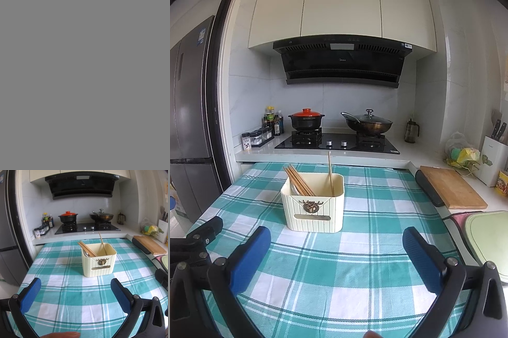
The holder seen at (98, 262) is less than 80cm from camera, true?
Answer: yes
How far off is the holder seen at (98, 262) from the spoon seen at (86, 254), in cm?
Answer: 9.1
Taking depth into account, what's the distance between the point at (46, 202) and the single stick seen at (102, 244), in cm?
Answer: 116.5
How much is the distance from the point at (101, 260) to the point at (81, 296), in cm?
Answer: 17.9
